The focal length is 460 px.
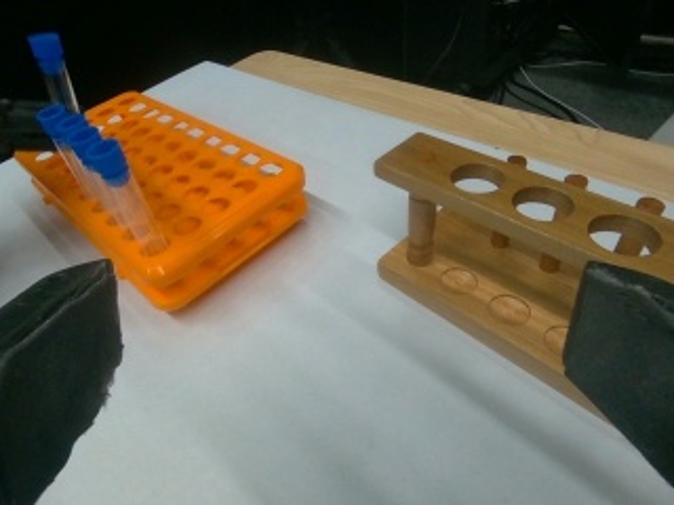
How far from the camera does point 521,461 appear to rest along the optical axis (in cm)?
20.3

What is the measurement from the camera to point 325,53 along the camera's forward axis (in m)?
1.53

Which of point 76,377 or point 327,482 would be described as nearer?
point 76,377

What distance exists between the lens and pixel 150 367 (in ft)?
0.83

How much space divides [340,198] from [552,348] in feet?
0.58

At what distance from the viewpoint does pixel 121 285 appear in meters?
0.30

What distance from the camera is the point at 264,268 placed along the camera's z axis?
0.989 feet

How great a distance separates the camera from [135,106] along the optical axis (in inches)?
16.11

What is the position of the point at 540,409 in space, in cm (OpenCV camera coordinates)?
(9.3, 7.2, 21.9)

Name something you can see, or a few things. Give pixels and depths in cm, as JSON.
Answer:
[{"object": "wooden rack", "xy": [576, 253], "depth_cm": 17.5}]

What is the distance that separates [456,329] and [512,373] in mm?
36

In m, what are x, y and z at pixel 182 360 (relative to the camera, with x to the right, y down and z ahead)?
(-0.088, 0.062, 0.254)

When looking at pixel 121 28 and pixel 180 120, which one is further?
pixel 121 28

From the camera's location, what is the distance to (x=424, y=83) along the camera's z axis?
160.3cm

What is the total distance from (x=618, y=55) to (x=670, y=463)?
1721 millimetres

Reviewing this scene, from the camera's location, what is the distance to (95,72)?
40.86 inches

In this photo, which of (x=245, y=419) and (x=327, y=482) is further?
(x=245, y=419)

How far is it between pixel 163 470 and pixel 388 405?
11.3cm
